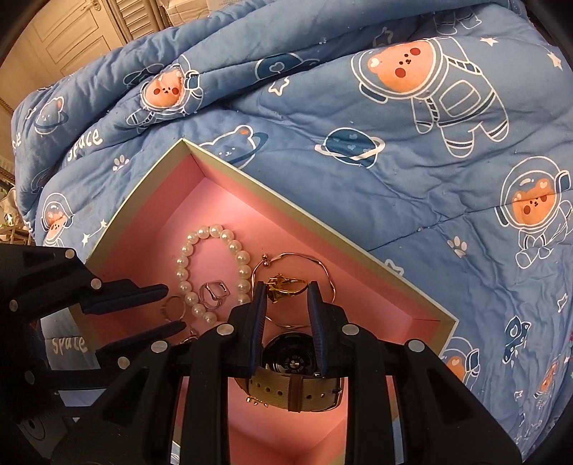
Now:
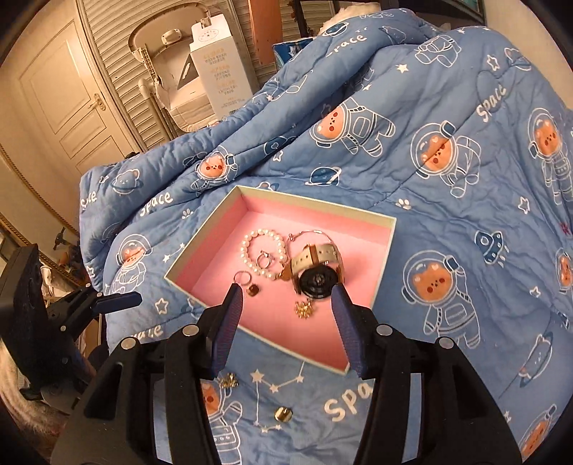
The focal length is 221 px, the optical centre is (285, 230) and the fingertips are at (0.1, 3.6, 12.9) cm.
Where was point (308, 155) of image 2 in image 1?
[336, 101]
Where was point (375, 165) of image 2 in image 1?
[446, 167]
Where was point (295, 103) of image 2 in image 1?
[338, 4]
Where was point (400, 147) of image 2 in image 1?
[497, 162]
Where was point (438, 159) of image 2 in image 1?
[530, 210]
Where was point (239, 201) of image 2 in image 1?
[188, 162]
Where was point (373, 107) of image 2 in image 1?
[495, 80]
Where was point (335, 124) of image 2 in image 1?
[411, 68]
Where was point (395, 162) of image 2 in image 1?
[478, 180]
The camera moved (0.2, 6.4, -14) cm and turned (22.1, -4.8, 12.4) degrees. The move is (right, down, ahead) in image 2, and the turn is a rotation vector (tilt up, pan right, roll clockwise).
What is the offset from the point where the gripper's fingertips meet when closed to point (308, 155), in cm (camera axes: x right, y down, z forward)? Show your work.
Match in image 1: (336, 101)
Lens distortion: too large to triangulate
Estimated depth ≈ 30.3 cm
Right of the camera ≈ 3.3 cm
Down from the camera ≈ -10.8 cm
From the fingertips = (right, down, depth) - fingertips = (3.3, -10.8, 30.3) - (0.1, 3.6, 12.9) = (3.2, -14.4, 17.4) cm
Between the fingers? no
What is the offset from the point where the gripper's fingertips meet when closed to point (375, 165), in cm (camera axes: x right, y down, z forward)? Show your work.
Match in image 1: (446, 167)
Lens distortion: too large to triangulate
Estimated depth ≈ 26.9 cm
Right of the camera ≈ 12.0 cm
Down from the camera ≈ -8.8 cm
From the fingertips = (right, down, depth) - fingertips = (12.0, -8.8, 26.9) - (0.1, 3.6, 12.9) = (11.9, -12.4, 14.0) cm
Between the fingers? no
